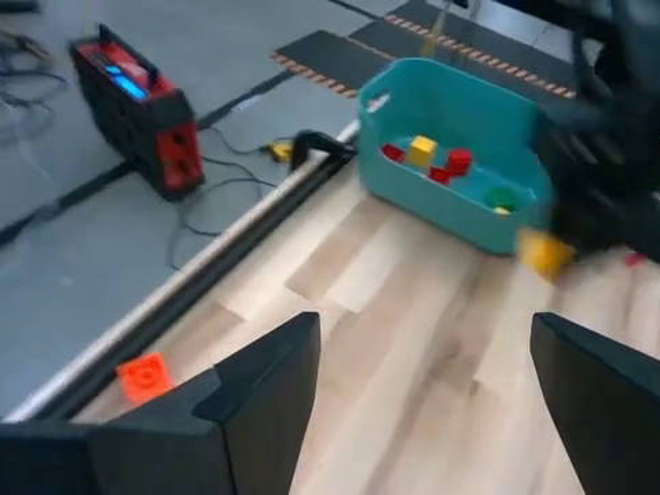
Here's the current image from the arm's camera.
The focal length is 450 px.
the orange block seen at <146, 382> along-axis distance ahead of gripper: 210 mm
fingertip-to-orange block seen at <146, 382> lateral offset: left: 211 mm
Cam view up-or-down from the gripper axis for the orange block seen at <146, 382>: down
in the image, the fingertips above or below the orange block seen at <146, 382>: above
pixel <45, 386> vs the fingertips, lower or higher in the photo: lower
